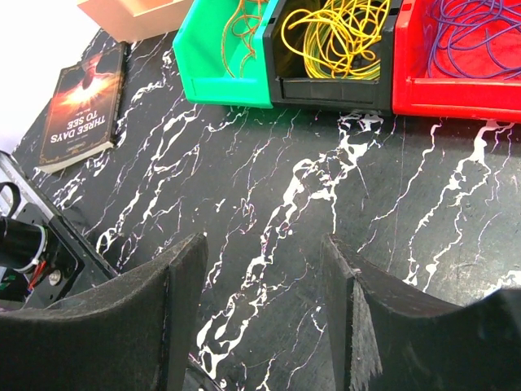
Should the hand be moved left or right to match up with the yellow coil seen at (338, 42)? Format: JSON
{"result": "right"}
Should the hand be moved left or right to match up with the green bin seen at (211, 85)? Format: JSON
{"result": "left"}
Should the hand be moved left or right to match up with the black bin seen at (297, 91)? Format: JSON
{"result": "right"}
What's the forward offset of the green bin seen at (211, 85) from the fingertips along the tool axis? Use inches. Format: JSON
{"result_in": 10.4}
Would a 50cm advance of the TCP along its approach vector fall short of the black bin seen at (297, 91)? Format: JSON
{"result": false}
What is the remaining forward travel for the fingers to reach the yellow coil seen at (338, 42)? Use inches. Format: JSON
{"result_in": 11.3}
